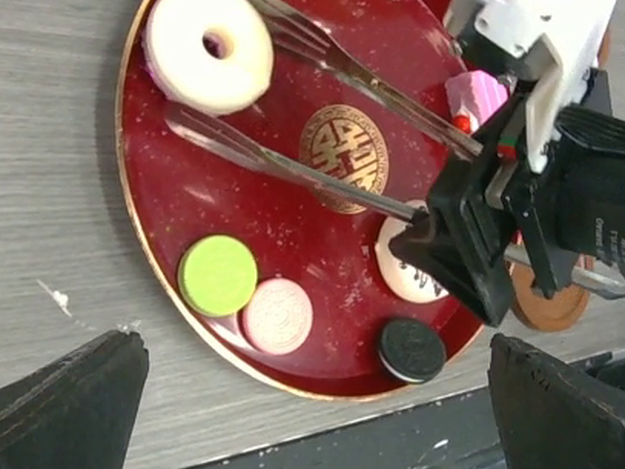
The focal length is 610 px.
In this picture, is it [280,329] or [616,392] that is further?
[280,329]

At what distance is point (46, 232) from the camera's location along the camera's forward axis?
29.8cm

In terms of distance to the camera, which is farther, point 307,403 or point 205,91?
point 307,403

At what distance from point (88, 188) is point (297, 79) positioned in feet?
0.471

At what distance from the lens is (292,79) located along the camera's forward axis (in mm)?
375

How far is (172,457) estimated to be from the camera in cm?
32.2

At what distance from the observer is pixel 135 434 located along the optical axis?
0.313 meters

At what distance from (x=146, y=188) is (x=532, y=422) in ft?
0.824

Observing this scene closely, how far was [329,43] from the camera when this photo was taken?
0.358 meters

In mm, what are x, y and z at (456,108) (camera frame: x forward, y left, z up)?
(439, -104, 90)

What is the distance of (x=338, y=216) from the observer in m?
0.386

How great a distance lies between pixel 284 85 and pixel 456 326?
20.2 cm

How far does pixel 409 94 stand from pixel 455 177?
0.686ft

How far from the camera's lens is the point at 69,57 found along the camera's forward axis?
31.1cm

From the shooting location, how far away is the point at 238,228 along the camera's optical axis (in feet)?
1.143

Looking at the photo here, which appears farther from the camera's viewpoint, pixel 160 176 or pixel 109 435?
pixel 160 176

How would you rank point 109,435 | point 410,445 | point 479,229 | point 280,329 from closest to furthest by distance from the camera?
point 109,435 < point 479,229 < point 280,329 < point 410,445

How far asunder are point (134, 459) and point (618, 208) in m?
0.260

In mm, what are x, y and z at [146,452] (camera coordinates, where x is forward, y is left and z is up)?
(315, 88, -116)

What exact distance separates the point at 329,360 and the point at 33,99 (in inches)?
8.65

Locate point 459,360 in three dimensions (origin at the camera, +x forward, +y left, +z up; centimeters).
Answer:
(44.0, -10.9, -9.4)

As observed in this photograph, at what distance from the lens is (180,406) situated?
0.327 m

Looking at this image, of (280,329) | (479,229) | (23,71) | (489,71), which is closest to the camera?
(489,71)
